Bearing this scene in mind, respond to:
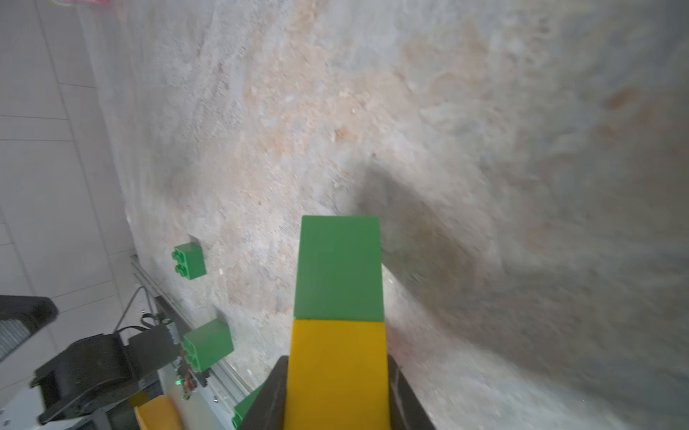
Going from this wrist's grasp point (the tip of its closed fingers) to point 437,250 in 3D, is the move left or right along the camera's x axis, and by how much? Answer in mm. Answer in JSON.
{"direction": "right", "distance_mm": 43}

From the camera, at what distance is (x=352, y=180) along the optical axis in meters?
0.12

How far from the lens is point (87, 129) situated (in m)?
0.51

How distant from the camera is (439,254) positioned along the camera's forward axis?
10.4cm

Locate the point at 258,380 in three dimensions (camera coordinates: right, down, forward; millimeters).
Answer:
(-83, 155, 263)

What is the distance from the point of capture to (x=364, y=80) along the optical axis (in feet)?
0.35

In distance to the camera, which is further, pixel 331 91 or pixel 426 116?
pixel 331 91

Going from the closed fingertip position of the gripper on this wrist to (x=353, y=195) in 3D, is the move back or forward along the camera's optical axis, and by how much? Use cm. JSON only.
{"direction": "forward", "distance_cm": 3.1}

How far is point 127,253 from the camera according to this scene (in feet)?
1.94

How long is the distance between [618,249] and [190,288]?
40.8cm

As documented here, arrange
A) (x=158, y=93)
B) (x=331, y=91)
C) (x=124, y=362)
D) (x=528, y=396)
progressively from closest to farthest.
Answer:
1. (x=528, y=396)
2. (x=331, y=91)
3. (x=158, y=93)
4. (x=124, y=362)

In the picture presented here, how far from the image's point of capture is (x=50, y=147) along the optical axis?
479mm

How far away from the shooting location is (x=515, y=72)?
7.6cm

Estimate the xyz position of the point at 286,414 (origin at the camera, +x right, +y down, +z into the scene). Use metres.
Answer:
(-0.015, 0.054, 0.074)

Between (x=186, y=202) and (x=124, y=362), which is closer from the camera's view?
(x=186, y=202)

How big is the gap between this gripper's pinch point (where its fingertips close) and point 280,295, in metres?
0.11

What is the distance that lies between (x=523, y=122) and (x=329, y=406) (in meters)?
0.10

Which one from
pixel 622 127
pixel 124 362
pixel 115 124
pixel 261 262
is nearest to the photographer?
pixel 622 127

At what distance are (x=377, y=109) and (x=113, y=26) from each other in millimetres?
415

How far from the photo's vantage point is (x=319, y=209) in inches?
5.68

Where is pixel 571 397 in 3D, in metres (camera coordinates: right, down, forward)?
(0.084, 0.056, 0.085)

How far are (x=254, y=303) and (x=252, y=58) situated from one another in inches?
7.21

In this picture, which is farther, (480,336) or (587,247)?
(480,336)

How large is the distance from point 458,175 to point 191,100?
0.23 meters

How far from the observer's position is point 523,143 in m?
0.08

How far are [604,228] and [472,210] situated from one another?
0.04m

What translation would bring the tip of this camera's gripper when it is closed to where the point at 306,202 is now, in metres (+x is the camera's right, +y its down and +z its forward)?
(-0.018, -0.064, 0.054)
